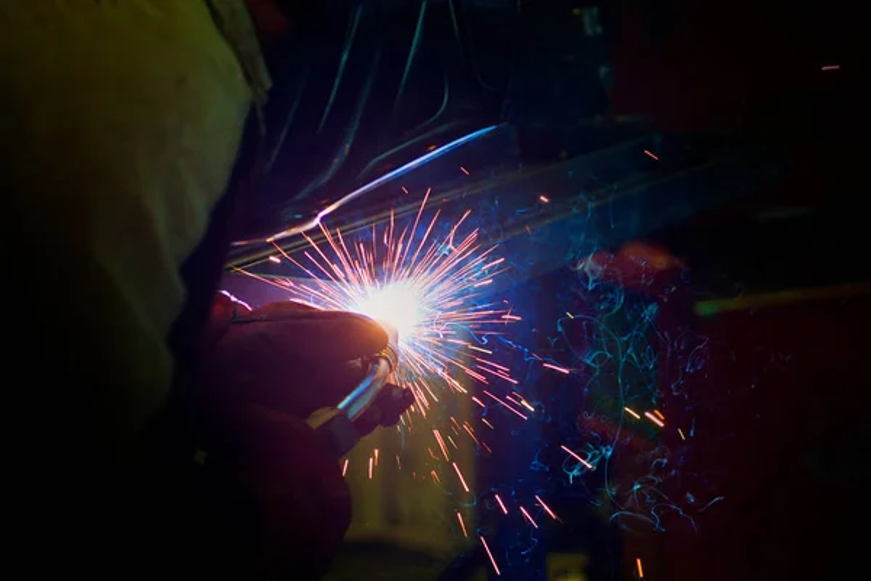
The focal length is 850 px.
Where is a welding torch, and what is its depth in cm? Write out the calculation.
Pixel: (366, 403)
Opposite edges: (330, 448), (398, 336)
Size in pixels = sqrt((398 - 330)^2 + (448 - 336)^2) = 131 px
Physical size ≈ 12.0 cm
Depth = focal length * physical size / size in pixels = 850 * 12.0 / 131 = 77.9 cm
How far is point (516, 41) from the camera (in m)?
1.00
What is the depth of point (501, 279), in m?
0.97
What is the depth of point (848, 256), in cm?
105.9
